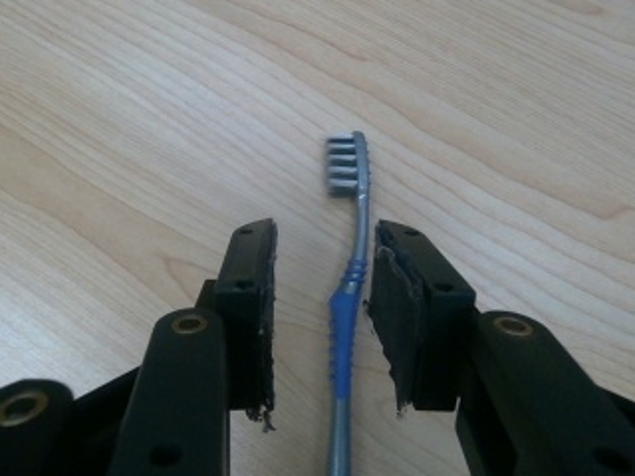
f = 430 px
Question: Can you estimate how far the toothbrush at pixel (346, 328) is from the point at (447, 308) (millimeters)? Just the number.
Answer: 85

Question: Say the depth of the point at (183, 137). Use millimeters. Just the number.
Answer: 182

Question: Hey, which is nearer the camera, the point at (102, 397) or the toothbrush at pixel (346, 328)?
Answer: point at (102, 397)

Question: The point at (70, 123) or the point at (427, 252), farther from camera?
Answer: point at (70, 123)

Question: Can you measure the point at (606, 346) to the point at (102, 397) (millimeters)? Just the number.
Answer: 186

Question: Nearer to camera: the point at (183, 260), or the point at (447, 308)?
Answer: point at (447, 308)

Question: I'm wondering how far the point at (183, 260) is from the point at (427, 252). Use millimeters. Just the number.
Answer: 107

